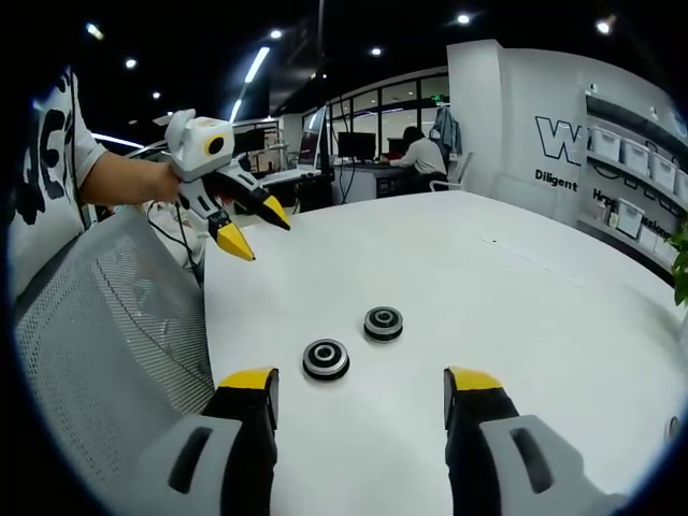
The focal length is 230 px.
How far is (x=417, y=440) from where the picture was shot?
0.434ft

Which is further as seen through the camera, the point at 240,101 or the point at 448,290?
the point at 240,101

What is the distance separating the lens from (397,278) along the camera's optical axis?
344mm

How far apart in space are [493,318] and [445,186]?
2.013m

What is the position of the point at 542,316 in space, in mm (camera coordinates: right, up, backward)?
(269, -75, -236)

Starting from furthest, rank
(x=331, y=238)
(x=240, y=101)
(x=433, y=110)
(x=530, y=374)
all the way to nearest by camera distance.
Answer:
(x=240, y=101) > (x=433, y=110) > (x=331, y=238) > (x=530, y=374)

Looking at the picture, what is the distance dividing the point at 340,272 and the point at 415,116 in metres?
3.841

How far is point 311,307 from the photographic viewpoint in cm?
28.8

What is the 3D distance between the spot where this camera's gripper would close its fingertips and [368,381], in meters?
0.079

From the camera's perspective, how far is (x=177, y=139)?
0.169m

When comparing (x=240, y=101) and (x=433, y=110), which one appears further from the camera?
(x=240, y=101)

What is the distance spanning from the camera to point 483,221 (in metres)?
0.597

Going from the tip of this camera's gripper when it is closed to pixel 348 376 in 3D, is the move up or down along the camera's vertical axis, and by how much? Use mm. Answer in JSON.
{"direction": "down", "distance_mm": 44}

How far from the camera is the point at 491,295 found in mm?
292

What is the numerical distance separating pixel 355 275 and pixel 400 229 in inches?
9.21

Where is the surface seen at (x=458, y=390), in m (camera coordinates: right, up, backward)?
(0.044, -0.053, -0.077)

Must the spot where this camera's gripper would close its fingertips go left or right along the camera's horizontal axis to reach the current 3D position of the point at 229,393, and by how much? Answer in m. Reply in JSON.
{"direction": "left", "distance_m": 0.056}

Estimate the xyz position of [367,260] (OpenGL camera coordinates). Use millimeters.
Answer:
(23, 6, -400)

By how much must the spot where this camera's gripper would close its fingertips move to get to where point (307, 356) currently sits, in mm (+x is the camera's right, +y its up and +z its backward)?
(-47, -24, -71)

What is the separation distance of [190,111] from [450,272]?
1.466ft

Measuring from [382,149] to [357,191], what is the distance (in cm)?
217.1

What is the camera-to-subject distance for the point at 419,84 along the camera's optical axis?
273.9cm

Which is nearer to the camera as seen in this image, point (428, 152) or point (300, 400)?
point (300, 400)

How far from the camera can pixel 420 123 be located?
306.0 cm

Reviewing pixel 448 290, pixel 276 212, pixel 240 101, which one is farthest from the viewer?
pixel 240 101

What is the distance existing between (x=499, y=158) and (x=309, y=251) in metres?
2.360

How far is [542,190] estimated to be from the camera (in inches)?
33.72
